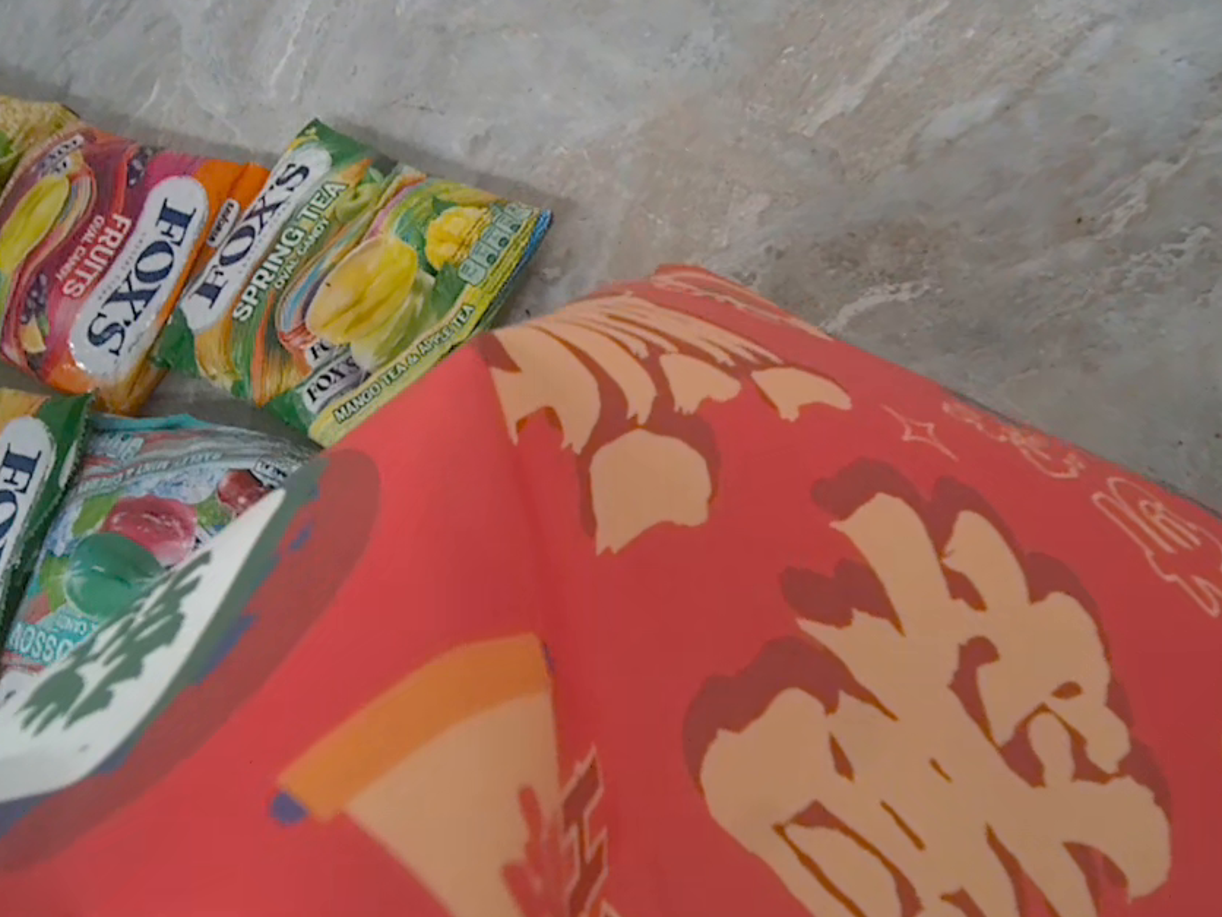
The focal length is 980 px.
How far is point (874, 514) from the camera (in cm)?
16.1
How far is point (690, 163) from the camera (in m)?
0.42
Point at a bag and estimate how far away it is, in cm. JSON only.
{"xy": [705, 661], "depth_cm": 13.6}
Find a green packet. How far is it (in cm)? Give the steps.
Location: (364, 265)
Edge pixels: (284, 420), (411, 166)
Apparent size = sqrt((411 - 284)^2 + (420 - 166)^2) = 284 px
Physical size ≈ 11.7 cm
Depth = focal length * physical size / apparent size = 980 * 11.7 / 284 = 40.4 cm
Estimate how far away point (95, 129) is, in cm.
51.6
